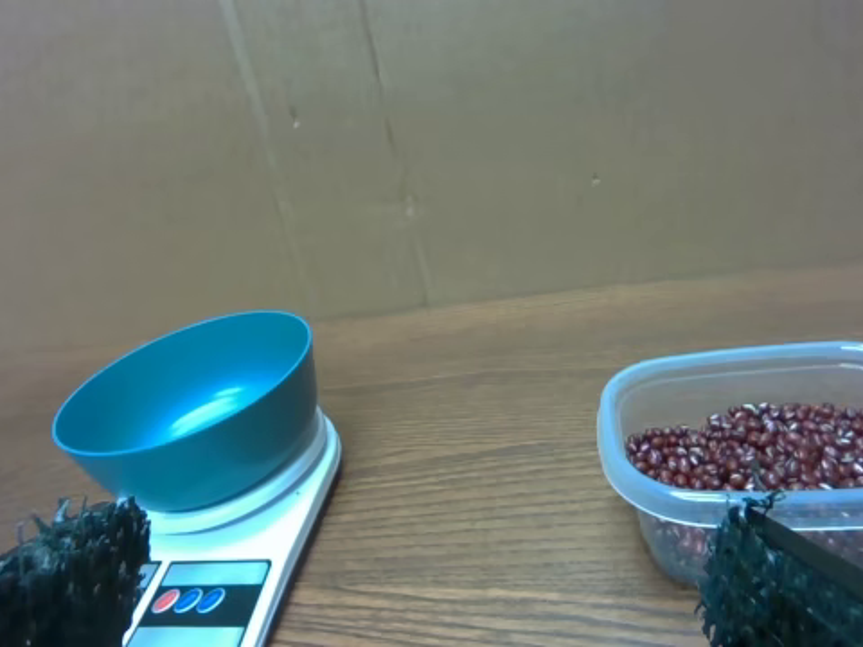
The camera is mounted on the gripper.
L/R of the blue bowl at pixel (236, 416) w.r.t. gripper ... left
required lateral move for the white scale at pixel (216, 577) ... left
the white scale forward separation from the gripper tips along the gripper's pointing direction ... 16.3 centimeters
the blue bowl approach depth from the fingertips ... 19.9 centimeters
fingers-to-white scale vertical offset, gripper frame ... 19.4 centimeters down
